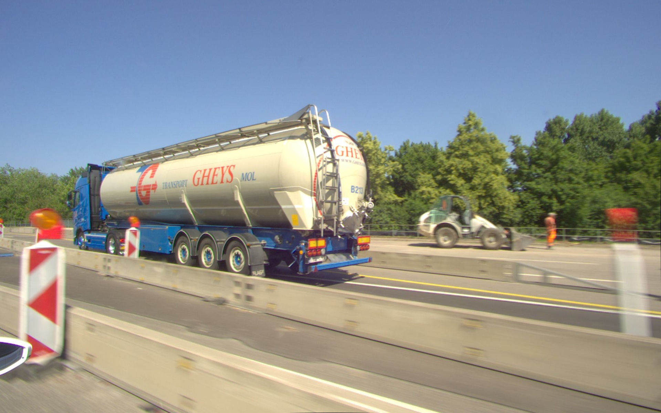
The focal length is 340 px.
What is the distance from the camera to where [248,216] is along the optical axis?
8.89 metres

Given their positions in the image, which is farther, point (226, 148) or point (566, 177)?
point (566, 177)

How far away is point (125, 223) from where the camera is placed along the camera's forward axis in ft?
46.2

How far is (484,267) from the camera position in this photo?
348 inches

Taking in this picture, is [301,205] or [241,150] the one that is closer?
[301,205]

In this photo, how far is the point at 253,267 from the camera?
8131 mm

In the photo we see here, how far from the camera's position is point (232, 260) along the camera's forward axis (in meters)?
8.60

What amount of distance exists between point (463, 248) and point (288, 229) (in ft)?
40.2

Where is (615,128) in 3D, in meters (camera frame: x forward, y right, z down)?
(48.47, 40.75, -11.68)

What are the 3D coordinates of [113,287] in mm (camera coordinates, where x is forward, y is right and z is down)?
(7332, -4712, 1550)

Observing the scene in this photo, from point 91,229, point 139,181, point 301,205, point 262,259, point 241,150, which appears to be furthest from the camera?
point 91,229

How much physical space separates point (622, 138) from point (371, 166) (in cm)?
5767

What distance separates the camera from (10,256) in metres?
13.1

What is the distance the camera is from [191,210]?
1036cm

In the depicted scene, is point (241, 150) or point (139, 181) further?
point (139, 181)

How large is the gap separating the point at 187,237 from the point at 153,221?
11.0 ft

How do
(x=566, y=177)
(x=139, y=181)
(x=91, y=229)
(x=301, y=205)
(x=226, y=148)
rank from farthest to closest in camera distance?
(x=566, y=177) → (x=91, y=229) → (x=139, y=181) → (x=226, y=148) → (x=301, y=205)

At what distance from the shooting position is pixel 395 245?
19003 millimetres

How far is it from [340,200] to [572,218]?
25.4 meters

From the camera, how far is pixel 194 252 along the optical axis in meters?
9.84

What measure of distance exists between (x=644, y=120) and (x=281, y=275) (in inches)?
2833

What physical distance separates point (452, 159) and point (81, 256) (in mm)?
26563

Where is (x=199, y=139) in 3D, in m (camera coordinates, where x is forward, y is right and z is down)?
(9.87, -3.85, -2.07)
